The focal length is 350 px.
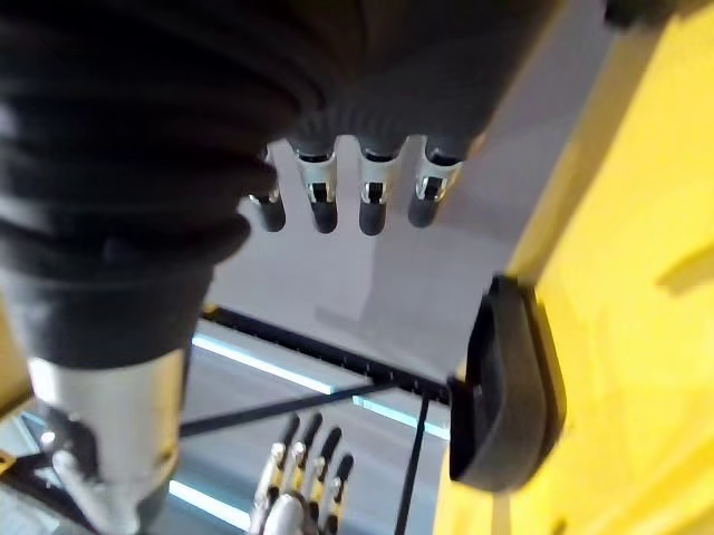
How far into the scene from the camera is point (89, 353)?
0.264ft

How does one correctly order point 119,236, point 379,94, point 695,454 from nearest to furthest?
point 119,236 → point 379,94 → point 695,454

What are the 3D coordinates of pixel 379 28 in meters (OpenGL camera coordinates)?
(0.008, 0.051, -0.070)

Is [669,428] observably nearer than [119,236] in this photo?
No

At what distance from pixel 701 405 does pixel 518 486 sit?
0.620 feet

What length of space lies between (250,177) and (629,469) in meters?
0.232

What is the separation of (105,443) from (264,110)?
10.9 cm

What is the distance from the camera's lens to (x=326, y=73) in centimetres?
6.7

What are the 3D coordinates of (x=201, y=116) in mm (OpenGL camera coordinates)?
(-22, 26, -56)

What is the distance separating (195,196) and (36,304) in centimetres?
4.1

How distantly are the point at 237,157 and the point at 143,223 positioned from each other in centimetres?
2.0

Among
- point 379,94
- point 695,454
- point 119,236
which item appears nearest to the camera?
point 119,236

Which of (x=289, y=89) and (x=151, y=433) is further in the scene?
(x=151, y=433)

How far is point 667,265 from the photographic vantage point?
0.196 metres

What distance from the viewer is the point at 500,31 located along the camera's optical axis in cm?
7.5

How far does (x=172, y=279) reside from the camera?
0.235ft

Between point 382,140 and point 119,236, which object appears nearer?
point 119,236

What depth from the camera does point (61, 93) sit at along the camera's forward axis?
0.154 ft

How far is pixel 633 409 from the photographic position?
0.626ft

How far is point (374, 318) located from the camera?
2.719 ft

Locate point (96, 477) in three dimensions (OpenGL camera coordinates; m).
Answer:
(-0.087, -0.069, -0.125)

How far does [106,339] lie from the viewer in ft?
0.257

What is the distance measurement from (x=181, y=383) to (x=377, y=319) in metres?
0.734
